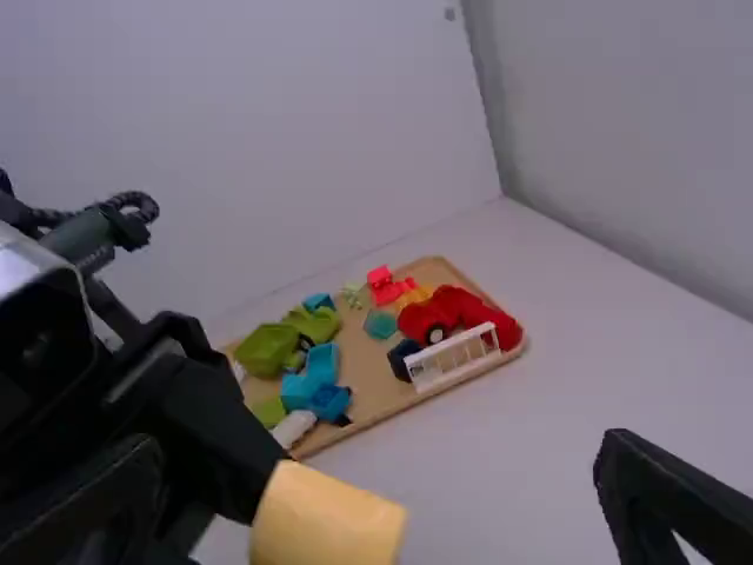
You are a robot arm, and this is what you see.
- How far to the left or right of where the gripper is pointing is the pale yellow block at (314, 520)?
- 1.6 cm left
